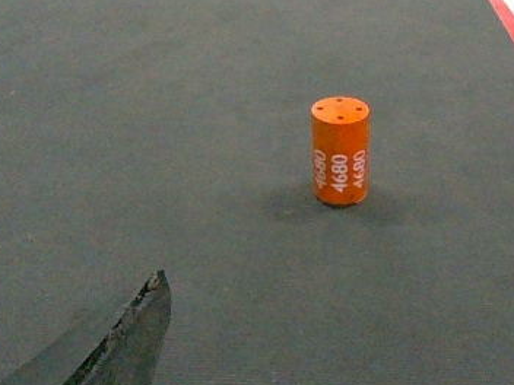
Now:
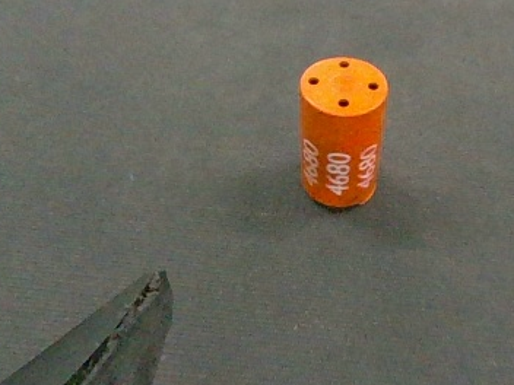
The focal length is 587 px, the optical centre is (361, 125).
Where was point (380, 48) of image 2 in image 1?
hidden
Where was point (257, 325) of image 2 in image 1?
[289, 268]
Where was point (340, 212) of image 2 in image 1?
[342, 208]
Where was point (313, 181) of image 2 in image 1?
[322, 184]
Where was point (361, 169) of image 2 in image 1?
[355, 170]
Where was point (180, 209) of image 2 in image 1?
[227, 211]
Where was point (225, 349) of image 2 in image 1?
[268, 281]
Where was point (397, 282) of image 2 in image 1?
[385, 242]
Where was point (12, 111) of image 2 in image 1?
[99, 164]
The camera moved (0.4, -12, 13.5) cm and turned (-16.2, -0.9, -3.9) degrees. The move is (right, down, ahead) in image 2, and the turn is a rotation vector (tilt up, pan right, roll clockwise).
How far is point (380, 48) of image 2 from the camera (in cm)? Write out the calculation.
Same point in image 1: hidden, so can't triangulate
Depth by eye ≈ 46.1 cm
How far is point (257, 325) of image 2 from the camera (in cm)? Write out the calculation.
Same point in image 1: (289, 268)
Lens distortion: small
Corrected for the turn = (289, 268) rotated by (16.2, 0.9, 3.9) degrees = (296, 95)
Parallax in y = 95 - 325 = -230 px
Pixels from centre = 95 - 125 = -30 px
Depth = (focal length · move down - pixels from centre · move ahead) / parallax = (587 · (-12) - (-30) · 13.5) / (-230) = (-7044 - (-405)) / (-230) = -6639 / (-230) = 28.9 cm
